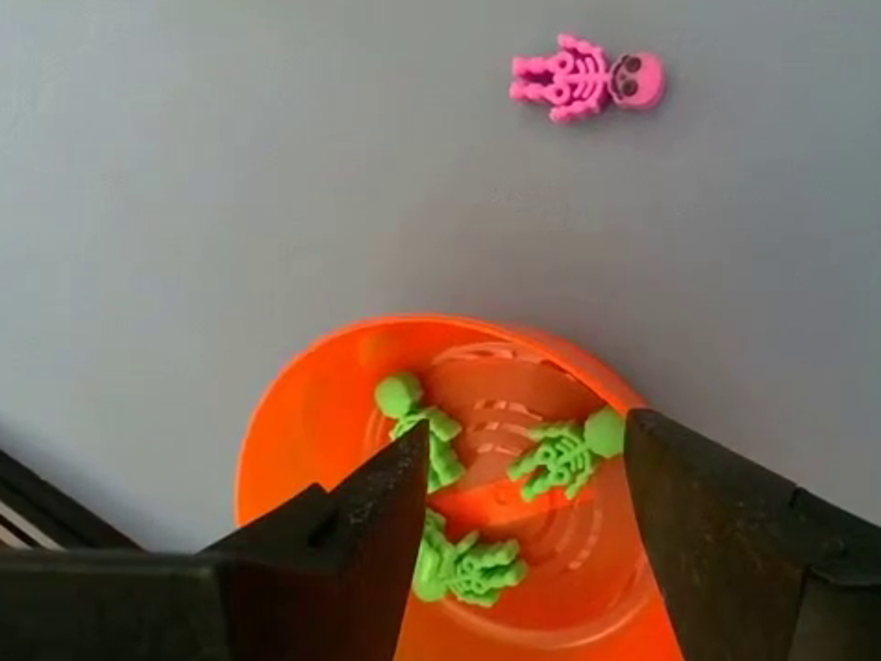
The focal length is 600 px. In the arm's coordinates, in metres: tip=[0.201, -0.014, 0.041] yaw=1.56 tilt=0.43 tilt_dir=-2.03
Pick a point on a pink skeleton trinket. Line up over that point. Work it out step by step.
Pink skeleton trinket: pixel (569, 78)
Spot straight below the gripper: (577, 376)
Gap right in the image ≈ -0.002 m
Gap up in the image ≈ 0.072 m
Image right, in the arm's axes = (cos(yaw), sin(yaw)) = (cos(1.56), sin(1.56)) = (0.011, 1.000)
Image up, in the arm's axes = (-sin(yaw), cos(yaw)) = (-1.000, 0.011)
Move = gap right * image right + gap up * image up = -0.002 * (0.011, 1.000) + 0.072 * (-1.000, 0.011) = (-0.072, -0.001) m
Target = tip + move = (0.201, -0.014) + (-0.072, -0.001) = (0.129, -0.015) m
Distance to move = sqrt((-0.072)^2 + (-0.001)^2) = 0.072 m
Lined up already (within 0.02 m)? 0.072 >= 0.02, so no
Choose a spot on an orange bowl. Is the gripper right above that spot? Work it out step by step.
Orange bowl: pixel (511, 376)
Spot straight below the gripper: (577, 376)
Gap right in the image ≈ -0.018 m
Gap up in the image ≈ -0.001 m
Image right, in the arm's axes = (cos(yaw), sin(yaw)) = (cos(1.56), sin(1.56)) = (0.011, 1.000)
Image up, in the arm's axes = (-sin(yaw), cos(yaw)) = (-1.000, 0.011)
Move = gap right * image right + gap up * image up = -0.018 * (0.011, 1.000) + (-0.001) * (-1.000, 0.011) = (0.001, -0.018) m
Target = tip + move = (0.201, -0.014) + (0.001, -0.018) = (0.202, -0.032) m
Distance to move = sqrt(0.001^2 + (-0.018)^2) = 0.018 m
Lined up (within 0.02 m)? 0.018 < 0.02, so yes
